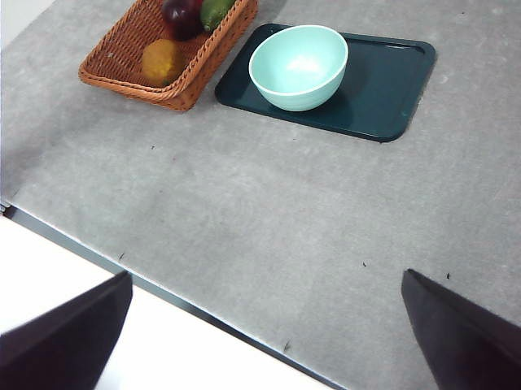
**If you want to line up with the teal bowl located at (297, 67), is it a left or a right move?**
Right

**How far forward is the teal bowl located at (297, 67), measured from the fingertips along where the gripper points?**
0.420 meters

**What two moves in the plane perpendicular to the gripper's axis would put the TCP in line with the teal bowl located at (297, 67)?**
Right by 0.041 meters, up by 0.053 meters

